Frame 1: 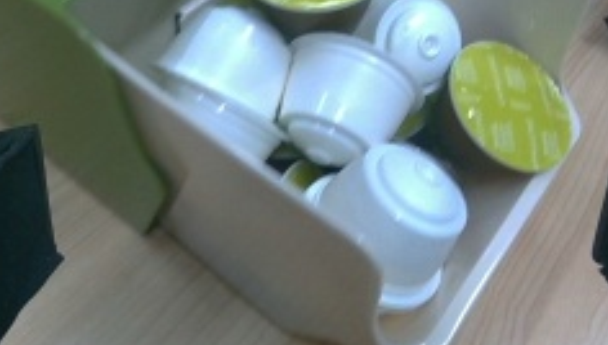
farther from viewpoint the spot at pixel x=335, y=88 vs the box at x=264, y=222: the spot at pixel x=335, y=88
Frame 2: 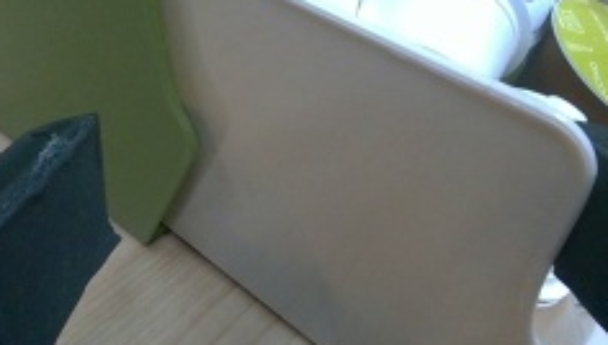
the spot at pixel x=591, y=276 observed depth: 8 cm
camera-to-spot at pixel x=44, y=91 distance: 17 cm
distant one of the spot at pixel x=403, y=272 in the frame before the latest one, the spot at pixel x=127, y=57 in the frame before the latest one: the spot at pixel x=127, y=57 in the frame before the latest one
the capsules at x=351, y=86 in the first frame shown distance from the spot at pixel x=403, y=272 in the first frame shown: 6 cm
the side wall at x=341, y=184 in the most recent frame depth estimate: 10 cm
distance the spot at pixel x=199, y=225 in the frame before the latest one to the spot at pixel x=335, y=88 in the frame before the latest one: 7 cm
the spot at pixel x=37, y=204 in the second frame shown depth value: 7 cm
